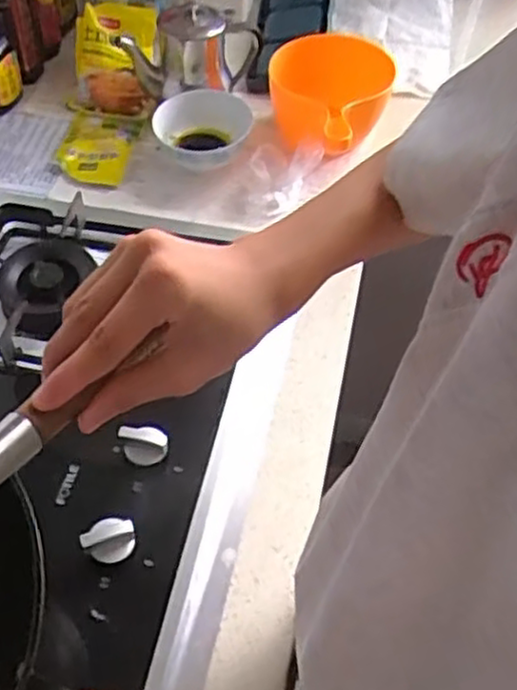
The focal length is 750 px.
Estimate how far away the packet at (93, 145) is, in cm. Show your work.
Edges: (61, 142), (129, 159)
Physical size: about 9.3 cm
Apparent size = sqrt((129 - 61)^2 + (159 - 142)^2) = 70 px
Depth = focal length * physical size / apparent size = 750 * 9.3 / 70 = 99.6 cm
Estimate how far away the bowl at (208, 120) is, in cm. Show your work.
Edges: (151, 122), (253, 122)
Physical size: about 13.1 cm
Apparent size = 253 - 151 = 102 px
Depth = focal length * physical size / apparent size = 750 * 13.1 / 102 = 96.3 cm
